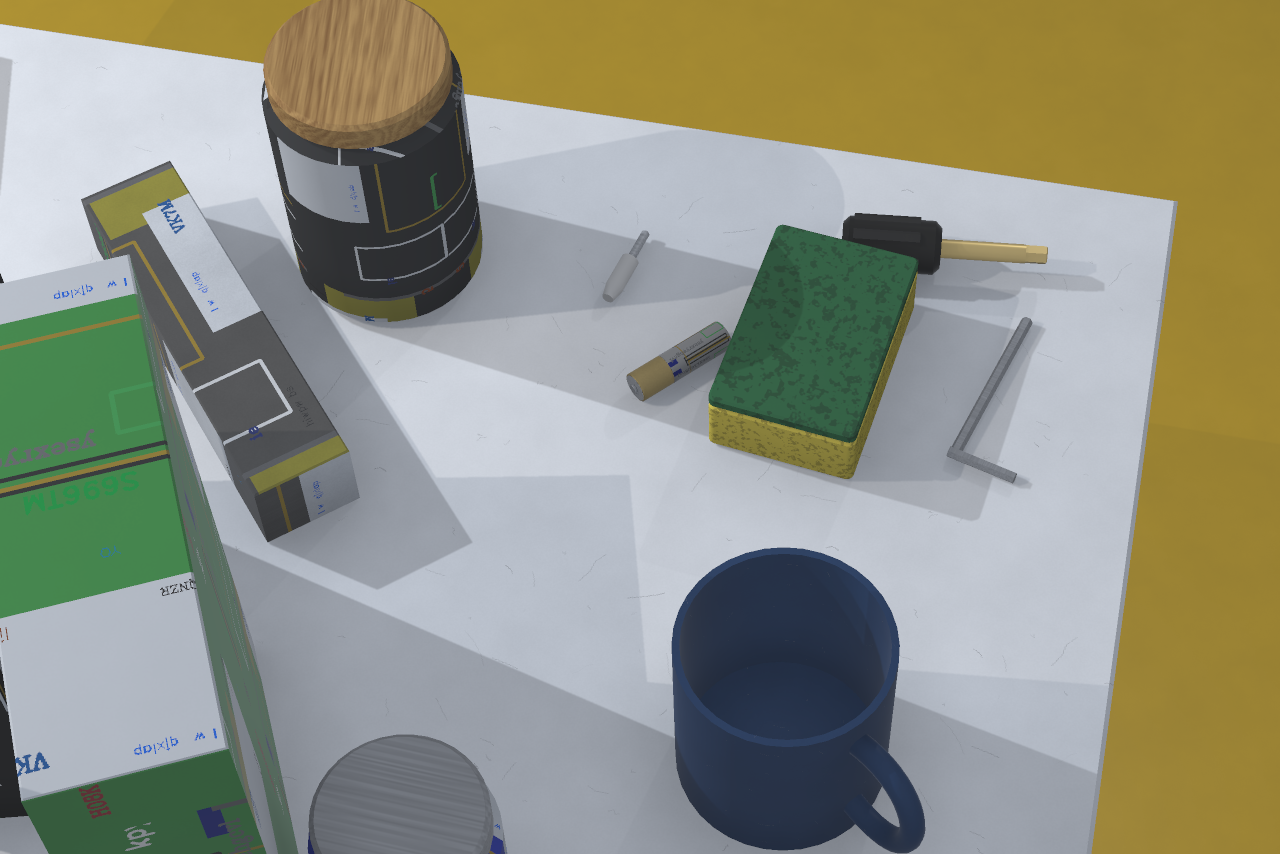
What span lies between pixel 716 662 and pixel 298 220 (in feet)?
0.913

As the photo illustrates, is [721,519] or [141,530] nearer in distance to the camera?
[141,530]

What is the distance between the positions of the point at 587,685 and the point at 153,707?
0.331 metres

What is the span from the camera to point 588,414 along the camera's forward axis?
3.699 ft

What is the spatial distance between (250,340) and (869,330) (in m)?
0.275

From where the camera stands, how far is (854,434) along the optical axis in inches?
42.31

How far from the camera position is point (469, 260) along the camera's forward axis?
3.788 feet

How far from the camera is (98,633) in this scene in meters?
0.759

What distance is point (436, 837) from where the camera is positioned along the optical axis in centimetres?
86.3

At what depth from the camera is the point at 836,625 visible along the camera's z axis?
3.310 ft

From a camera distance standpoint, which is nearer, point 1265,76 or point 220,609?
point 220,609

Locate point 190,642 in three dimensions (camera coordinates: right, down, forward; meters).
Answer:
(-0.136, 0.065, 0.756)

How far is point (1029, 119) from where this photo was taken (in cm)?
214.8

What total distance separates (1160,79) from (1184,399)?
34.0 cm

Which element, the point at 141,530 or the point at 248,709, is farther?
the point at 248,709

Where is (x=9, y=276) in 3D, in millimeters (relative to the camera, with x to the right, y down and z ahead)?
(-299, -71, 1182)

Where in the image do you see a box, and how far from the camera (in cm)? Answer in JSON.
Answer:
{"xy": [225, 354], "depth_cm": 110.4}

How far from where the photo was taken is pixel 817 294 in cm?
111.7

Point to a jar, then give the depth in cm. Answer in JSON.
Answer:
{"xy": [373, 157], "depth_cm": 106.0}
